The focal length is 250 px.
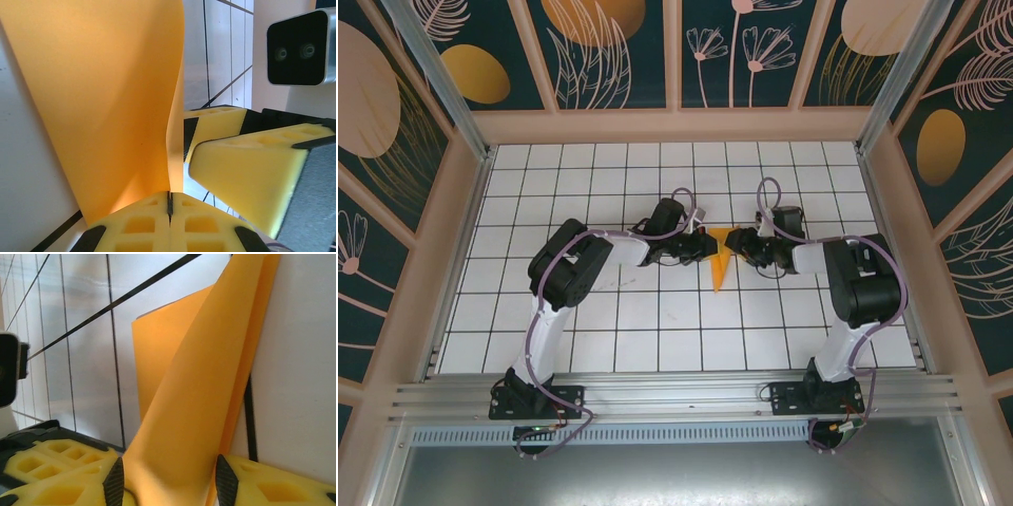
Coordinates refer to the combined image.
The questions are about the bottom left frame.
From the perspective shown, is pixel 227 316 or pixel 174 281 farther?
pixel 174 281

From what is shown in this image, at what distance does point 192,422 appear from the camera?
0.286 feet

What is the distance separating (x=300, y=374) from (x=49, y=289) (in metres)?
0.293

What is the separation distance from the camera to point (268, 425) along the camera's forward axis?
0.280 ft

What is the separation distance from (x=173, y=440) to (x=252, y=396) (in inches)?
1.29

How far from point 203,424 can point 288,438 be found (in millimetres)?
28

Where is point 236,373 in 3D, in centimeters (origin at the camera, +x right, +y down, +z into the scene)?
(2.6, -0.2, 9.2)

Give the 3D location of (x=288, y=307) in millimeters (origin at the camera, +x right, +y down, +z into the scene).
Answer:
(38, -23, 77)

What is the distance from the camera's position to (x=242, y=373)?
0.091 metres

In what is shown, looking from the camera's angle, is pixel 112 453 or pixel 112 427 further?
pixel 112 427

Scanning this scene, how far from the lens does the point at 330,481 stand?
2.83 inches

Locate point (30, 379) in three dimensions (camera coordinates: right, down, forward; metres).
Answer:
(-0.235, 0.000, 0.412)

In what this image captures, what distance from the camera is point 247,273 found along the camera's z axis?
7.8cm

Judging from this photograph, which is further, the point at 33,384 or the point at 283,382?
the point at 33,384

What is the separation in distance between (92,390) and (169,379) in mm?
131

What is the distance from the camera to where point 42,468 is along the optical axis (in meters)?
0.109

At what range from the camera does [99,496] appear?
0.224 ft

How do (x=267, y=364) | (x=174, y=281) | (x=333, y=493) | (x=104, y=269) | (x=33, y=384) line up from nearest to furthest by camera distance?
(x=333, y=493) → (x=267, y=364) → (x=174, y=281) → (x=104, y=269) → (x=33, y=384)

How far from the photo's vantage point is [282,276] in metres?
0.078

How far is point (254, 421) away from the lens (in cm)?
9.0

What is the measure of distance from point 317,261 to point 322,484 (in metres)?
0.063

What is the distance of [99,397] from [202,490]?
122 millimetres

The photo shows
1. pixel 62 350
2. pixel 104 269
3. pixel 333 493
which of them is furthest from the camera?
pixel 62 350
